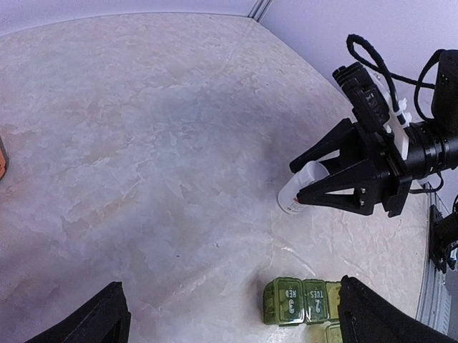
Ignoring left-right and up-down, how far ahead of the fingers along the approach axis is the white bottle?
146 mm

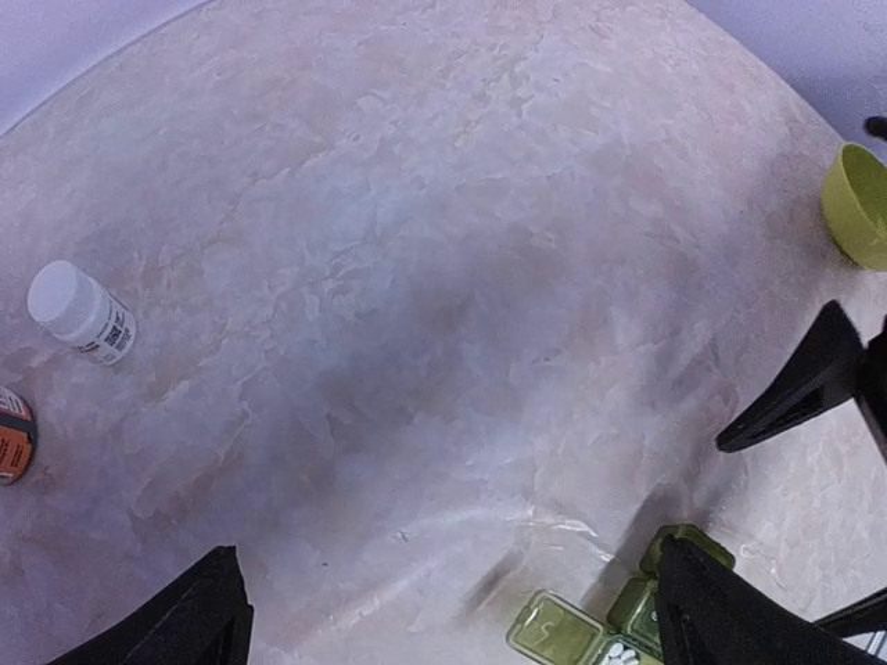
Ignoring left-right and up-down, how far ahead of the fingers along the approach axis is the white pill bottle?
89 mm

